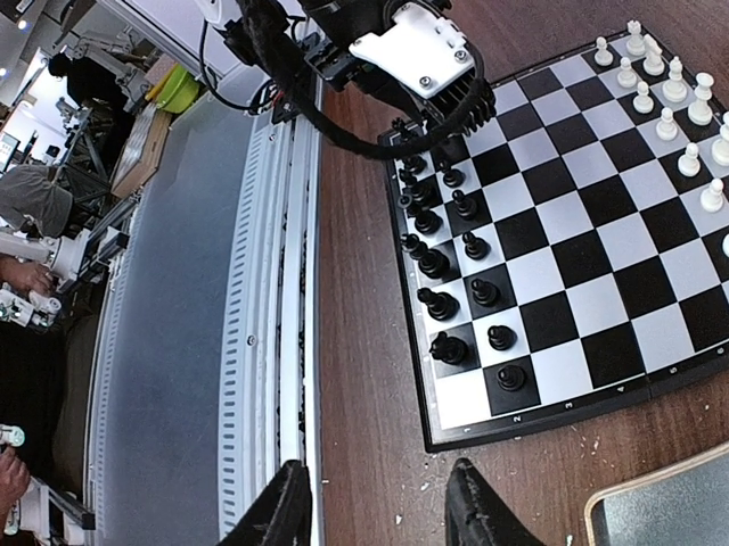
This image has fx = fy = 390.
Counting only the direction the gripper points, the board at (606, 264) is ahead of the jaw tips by thirteen centimetres.
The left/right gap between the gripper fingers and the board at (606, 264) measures fourteen centimetres to the right.
